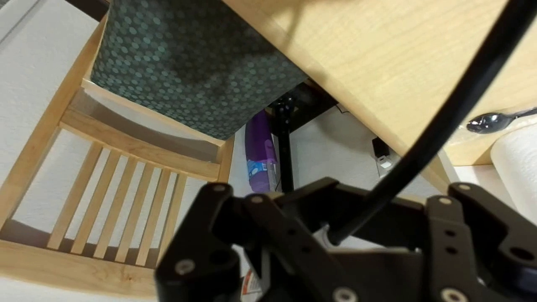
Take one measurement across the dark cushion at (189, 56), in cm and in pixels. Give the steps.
True size ≈ 40.7 cm
Opposite edges: (108, 20), (278, 97)
Size in the image = √((278 - 108)² + (97 - 20)²) = 187 px
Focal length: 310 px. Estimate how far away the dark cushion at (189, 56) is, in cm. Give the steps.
Distance = focal length · true size / size in the image = 310 · 40.7 / 187 = 67.5 cm
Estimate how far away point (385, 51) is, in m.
0.309
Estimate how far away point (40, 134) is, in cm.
65.5
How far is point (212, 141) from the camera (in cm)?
93.5
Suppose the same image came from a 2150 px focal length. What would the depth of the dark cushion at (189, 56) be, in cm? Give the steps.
Distance = focal length · true size / size in the image = 2150 · 40.7 / 187 = 467.9 cm
